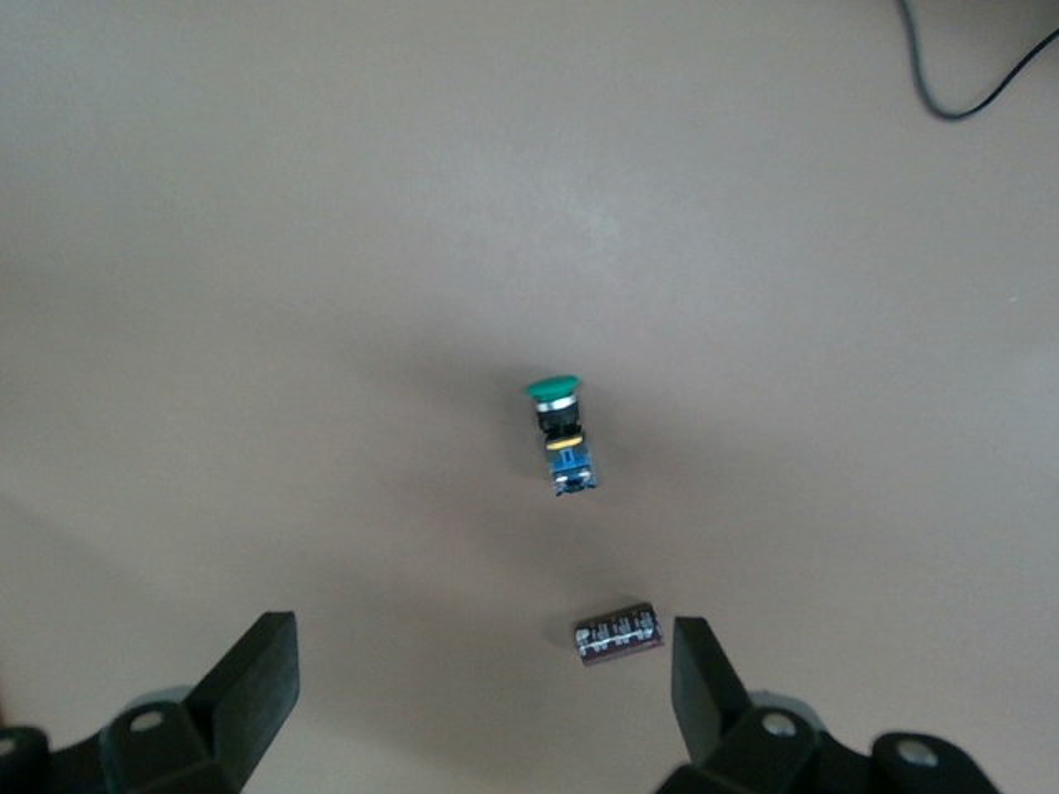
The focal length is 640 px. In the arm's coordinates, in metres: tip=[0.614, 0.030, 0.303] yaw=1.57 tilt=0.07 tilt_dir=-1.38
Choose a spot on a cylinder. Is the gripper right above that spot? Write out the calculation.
Cylinder: pixel (618, 636)
Spot straight below the gripper: (542, 433)
Error right in the image ≈ 0.055 m
Error up in the image ≈ -0.153 m
Image right, in the arm's axes = (cos(yaw), sin(yaw)) = (cos(1.57), sin(1.57)) = (0.001, 1.000)
Image up, in the arm's axes = (-sin(yaw), cos(yaw)) = (-1.000, 0.001)
Move = error right × image right + error up × image up = 0.055 × (0.001, 1.000) + (-0.153) × (-1.000, 0.001) = (0.153, 0.055) m
Target = tip + move = (0.614, 0.030) + (0.153, 0.055) = (0.767, 0.085) m
Distance to move = √(0.153² + 0.055²) = 0.163 m
Lined up (within 0.02 m)? 0.163 ≥ 0.02, so no
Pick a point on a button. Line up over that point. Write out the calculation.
Button: pixel (563, 434)
Spot straight below the gripper: (542, 433)
Error right in the image ≈ 0.015 m
Error up in the image ≈ 0.000 m
Image right, in the arm's axes = (cos(yaw), sin(yaw)) = (cos(1.57), sin(1.57)) = (0.001, 1.000)
Image up, in the arm's axes = (-sin(yaw), cos(yaw)) = (-1.000, 0.001)
Move = error right × image right + error up × image up = 0.015 × (0.001, 1.000) + 0.000 × (-1.000, 0.001) = (0.000, 0.015) m
Target = tip + move = (0.614, 0.030) + (0.000, 0.015) = (0.614, 0.045) m
Distance to move = √(0.000² + 0.015²) = 0.015 m
Already lined up (within 0.02 m)? 0.015 < 0.02, so yes
